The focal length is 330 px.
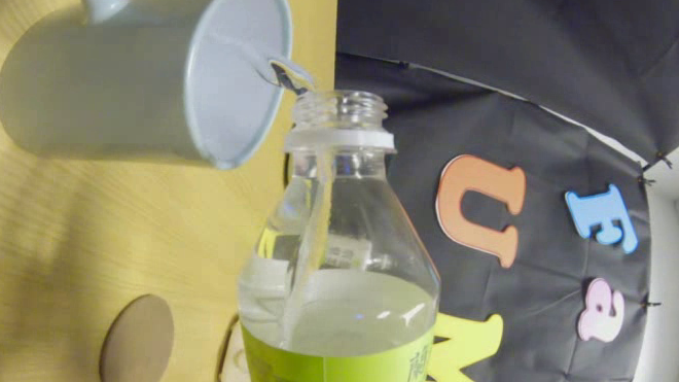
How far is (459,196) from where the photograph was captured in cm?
85.0

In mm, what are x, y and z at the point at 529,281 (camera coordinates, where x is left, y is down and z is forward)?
(-538, 265, 790)

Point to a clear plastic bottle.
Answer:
(338,291)

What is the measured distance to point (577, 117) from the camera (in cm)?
101.2

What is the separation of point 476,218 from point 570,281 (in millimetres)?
409

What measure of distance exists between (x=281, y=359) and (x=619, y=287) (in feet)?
4.332

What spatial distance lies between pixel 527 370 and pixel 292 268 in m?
0.965

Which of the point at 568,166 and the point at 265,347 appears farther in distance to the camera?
the point at 568,166

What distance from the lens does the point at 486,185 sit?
0.875 m

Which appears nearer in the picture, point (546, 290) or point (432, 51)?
point (546, 290)

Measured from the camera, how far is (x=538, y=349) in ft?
2.330

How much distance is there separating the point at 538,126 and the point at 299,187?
1177mm

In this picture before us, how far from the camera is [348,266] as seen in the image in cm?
8.0

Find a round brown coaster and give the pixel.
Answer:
(137, 348)

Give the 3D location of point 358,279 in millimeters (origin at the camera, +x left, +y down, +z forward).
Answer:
(-5, 25, 79)

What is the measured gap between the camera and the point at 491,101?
0.980 meters

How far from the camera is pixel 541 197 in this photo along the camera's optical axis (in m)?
0.896

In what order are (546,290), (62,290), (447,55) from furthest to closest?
(447,55)
(546,290)
(62,290)

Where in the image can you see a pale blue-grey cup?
[138, 70]

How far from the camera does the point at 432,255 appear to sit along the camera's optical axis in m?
0.782
